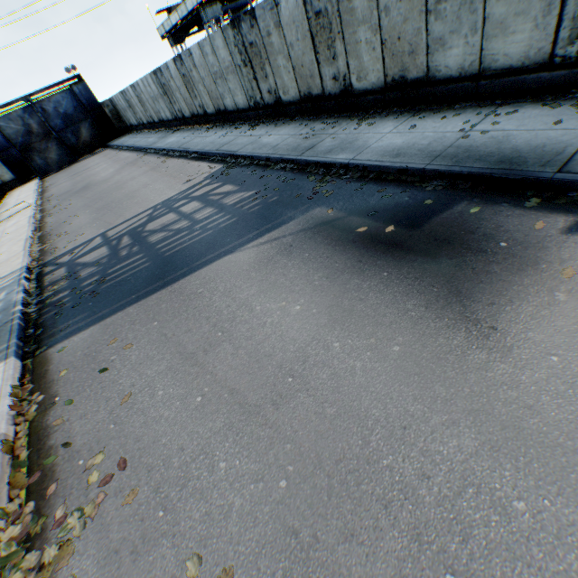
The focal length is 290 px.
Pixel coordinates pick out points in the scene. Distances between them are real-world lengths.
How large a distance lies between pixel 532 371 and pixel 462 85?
22.8ft

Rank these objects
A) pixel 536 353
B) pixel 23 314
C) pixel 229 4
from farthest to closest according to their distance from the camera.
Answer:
pixel 229 4
pixel 23 314
pixel 536 353

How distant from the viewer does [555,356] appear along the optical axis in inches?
100

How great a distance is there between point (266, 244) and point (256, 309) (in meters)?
1.71

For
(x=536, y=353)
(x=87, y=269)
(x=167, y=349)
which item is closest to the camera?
(x=536, y=353)

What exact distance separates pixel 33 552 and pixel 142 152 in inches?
876

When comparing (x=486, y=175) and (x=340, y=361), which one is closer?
(x=340, y=361)

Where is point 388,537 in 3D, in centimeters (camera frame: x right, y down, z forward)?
(71, 178, 207)

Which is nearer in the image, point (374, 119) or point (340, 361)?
point (340, 361)

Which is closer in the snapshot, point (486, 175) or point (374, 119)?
point (486, 175)

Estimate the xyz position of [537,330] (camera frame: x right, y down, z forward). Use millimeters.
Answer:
(2371, 400, 2754)

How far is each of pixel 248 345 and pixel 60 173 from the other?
34035mm

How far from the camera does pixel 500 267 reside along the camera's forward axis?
3406mm

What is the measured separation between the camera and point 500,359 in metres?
2.68

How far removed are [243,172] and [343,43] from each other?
14.7ft

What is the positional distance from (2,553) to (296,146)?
9.50m

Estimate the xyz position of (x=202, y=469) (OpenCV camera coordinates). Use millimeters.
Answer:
(-854, 1784, 2861)

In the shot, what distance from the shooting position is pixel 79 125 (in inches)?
1212

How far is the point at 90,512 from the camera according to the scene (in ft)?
9.58

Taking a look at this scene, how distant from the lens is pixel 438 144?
18.8ft

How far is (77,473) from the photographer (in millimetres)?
3297

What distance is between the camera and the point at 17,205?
19.8m

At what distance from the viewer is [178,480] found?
286 centimetres
